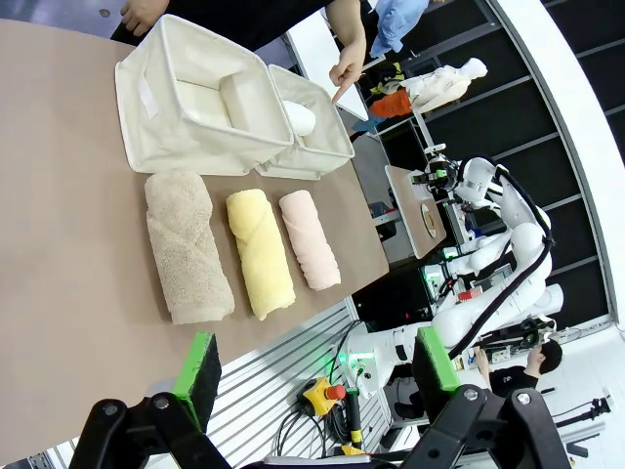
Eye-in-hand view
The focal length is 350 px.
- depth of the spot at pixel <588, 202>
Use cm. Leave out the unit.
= 335.9
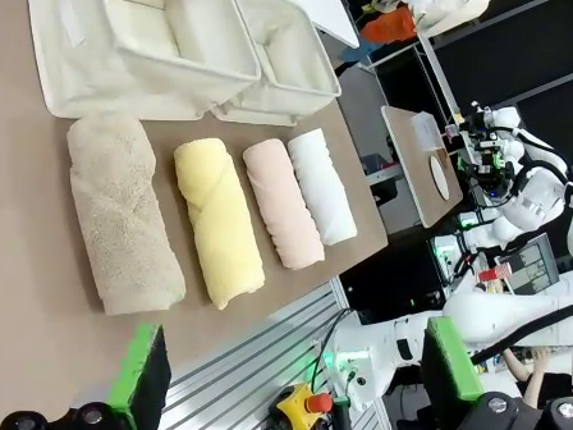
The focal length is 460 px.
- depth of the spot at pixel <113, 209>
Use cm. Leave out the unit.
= 42.8
